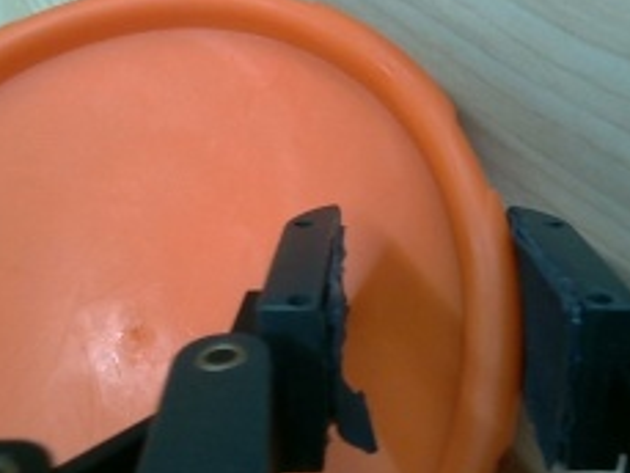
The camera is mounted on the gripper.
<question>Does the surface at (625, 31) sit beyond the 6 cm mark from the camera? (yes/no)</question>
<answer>yes</answer>
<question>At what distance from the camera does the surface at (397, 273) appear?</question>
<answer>9.7 cm</answer>
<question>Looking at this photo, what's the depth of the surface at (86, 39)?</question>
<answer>15.4 cm</answer>
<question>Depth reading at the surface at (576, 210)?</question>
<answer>11.1 cm</answer>
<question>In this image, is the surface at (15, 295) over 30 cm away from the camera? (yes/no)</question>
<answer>no</answer>
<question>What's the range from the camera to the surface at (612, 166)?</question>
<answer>11.2 cm</answer>
